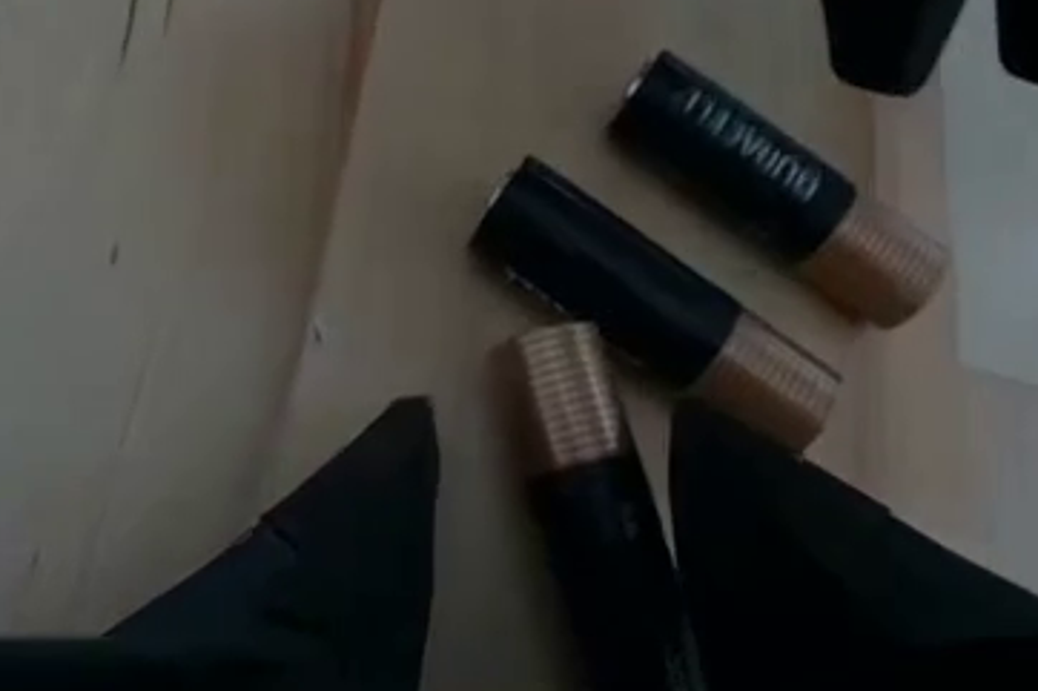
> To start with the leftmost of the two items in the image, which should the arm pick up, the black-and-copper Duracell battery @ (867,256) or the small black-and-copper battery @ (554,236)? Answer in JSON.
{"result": "the small black-and-copper battery"}
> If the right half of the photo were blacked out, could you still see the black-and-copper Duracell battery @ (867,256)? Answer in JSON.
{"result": "no"}
